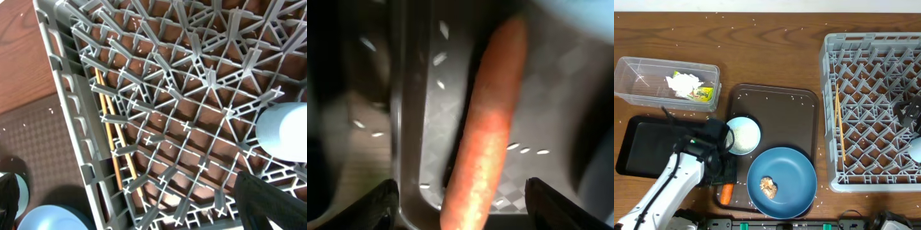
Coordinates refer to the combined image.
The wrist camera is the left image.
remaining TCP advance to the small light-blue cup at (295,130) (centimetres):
11
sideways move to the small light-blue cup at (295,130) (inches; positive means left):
-6
